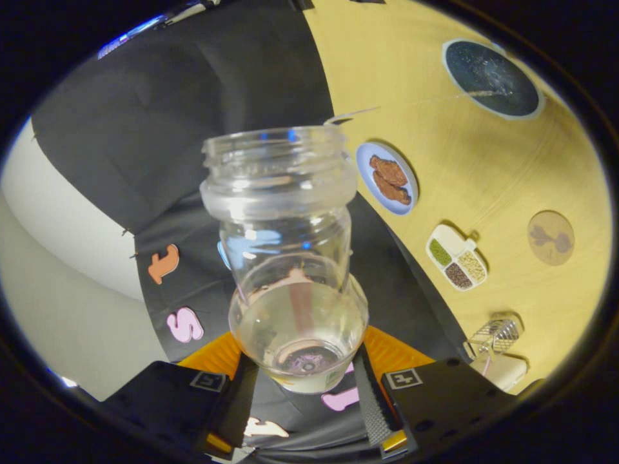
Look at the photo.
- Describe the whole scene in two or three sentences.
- A gripper holds a clear, open container with some clear liquid in the bottom, seen through a wide fisheye lens. Below it, colorful letter-shaped pieces lie on a black surface. To the right, a yellow wood-toned surface holds a plate of brown food, a divided white dish with green, brown and pale contents, a dark round dish and a metal grater-like object.
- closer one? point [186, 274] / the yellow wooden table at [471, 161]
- the yellow wooden table at [471, 161]
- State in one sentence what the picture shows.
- The picture shows a gripper holding a transparent container of clear liquid above a black and yellow surface with various items on it.
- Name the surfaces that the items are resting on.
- Black covering and yellow wood-toned surface
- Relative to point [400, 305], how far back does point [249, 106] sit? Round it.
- 0.13 meters
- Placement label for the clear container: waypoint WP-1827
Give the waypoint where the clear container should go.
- The clear container should go to waypoint WP-1827.
